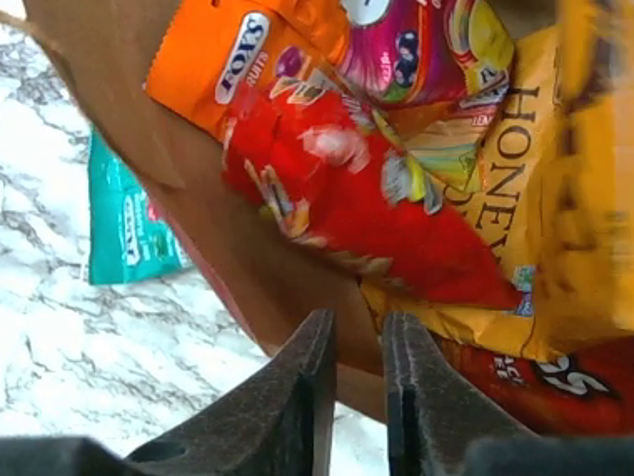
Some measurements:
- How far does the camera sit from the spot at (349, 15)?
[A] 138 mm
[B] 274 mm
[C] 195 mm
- [B] 274 mm
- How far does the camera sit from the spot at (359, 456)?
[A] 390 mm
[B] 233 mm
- [A] 390 mm
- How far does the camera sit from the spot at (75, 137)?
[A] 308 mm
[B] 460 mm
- [B] 460 mm
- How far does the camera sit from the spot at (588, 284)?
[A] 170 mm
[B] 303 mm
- [A] 170 mm
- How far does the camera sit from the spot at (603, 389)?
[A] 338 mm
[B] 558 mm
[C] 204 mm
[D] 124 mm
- [C] 204 mm
